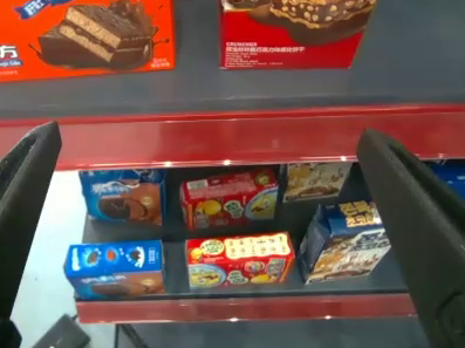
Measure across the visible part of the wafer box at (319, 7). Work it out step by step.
Real span ≈ 9.4 cm
Edge pixels: (220, 7), (374, 7)
Span in the image = 374 - 220 = 154 px
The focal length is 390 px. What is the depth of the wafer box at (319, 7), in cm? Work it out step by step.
Distance from the camera = focal length · real span / span in the image = 390 · 9.4 / 154 = 23.8 cm
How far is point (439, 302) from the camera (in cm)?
8.5
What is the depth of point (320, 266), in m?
0.496
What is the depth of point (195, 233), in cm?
58.9
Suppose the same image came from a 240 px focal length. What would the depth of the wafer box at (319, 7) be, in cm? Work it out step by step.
Distance from the camera = focal length · real span / span in the image = 240 · 9.4 / 154 = 14.6 cm
